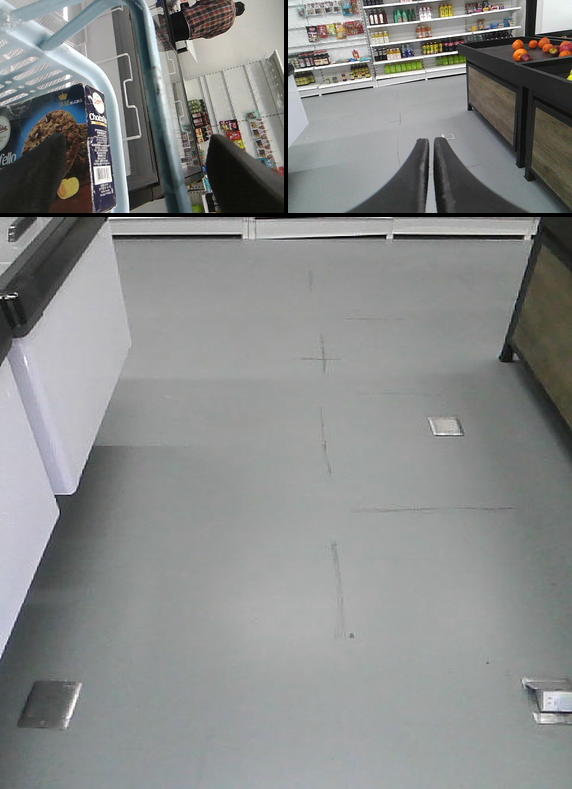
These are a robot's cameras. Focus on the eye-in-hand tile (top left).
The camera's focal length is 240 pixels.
end effector lateral offset to the basket located at (50, 62)	left: 86 mm
finger-to-navy cookie box located at (95, 142) gap	112 mm
the basket located at (50, 62) height off gripper centerline, wrist view	up: 12 mm
camera depth of the basket located at (50, 62)	233 mm
